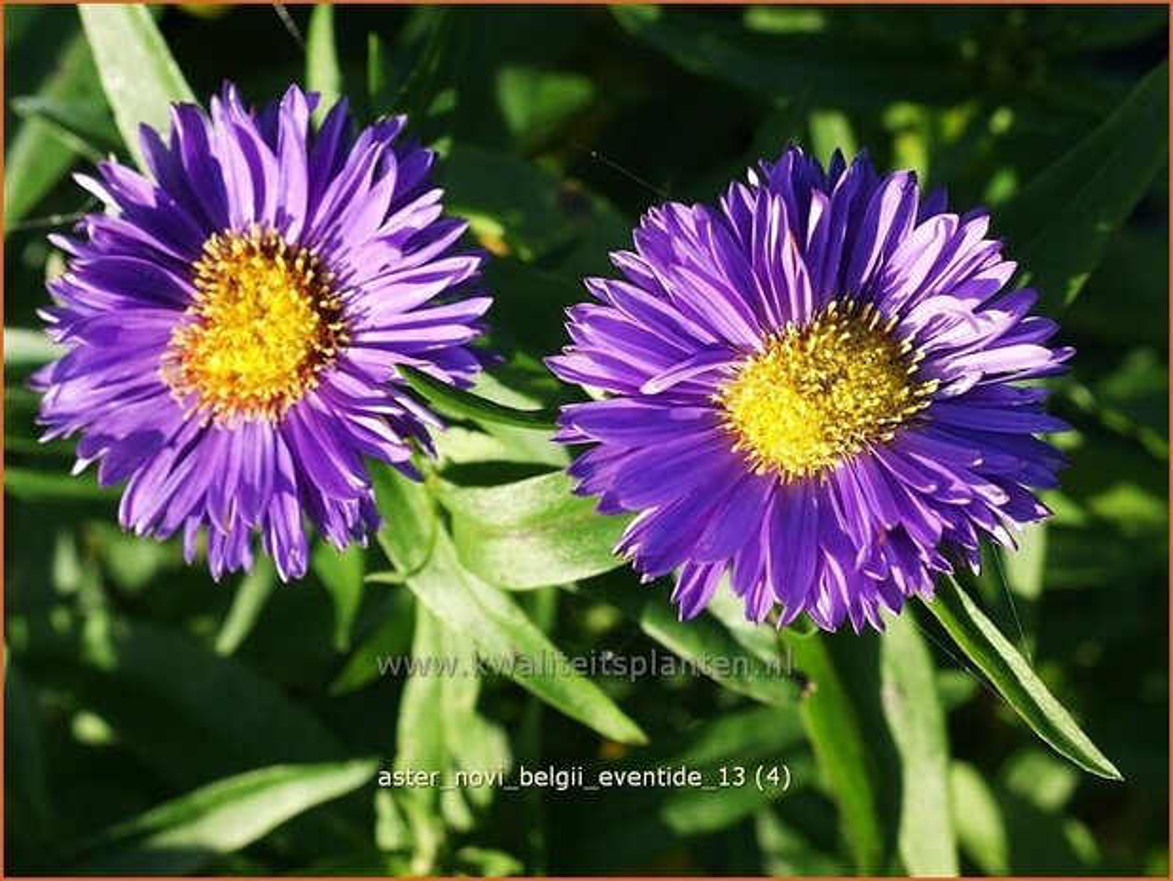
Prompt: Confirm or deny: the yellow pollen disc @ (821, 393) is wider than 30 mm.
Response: No.

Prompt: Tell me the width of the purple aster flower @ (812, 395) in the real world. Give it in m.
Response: 0.037 m.

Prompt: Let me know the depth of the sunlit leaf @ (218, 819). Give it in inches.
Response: 8.1 in.

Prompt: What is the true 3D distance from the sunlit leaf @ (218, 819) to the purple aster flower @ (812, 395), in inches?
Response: 3.0 in.

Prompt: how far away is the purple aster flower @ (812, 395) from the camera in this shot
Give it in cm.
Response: 16.5 cm.

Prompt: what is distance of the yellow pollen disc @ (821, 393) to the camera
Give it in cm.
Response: 16.5 cm.

